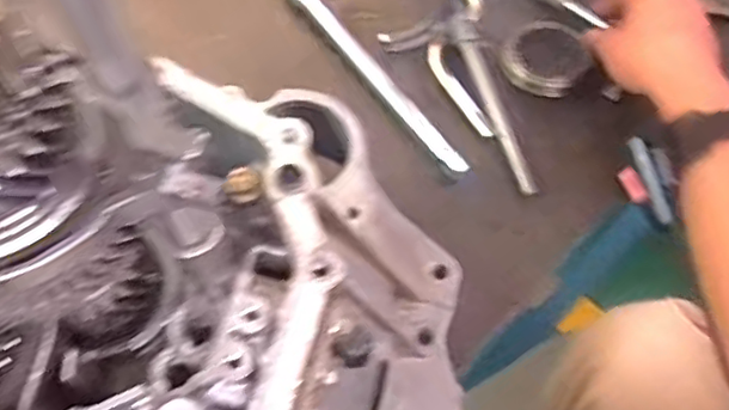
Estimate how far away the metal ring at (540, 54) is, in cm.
62.1
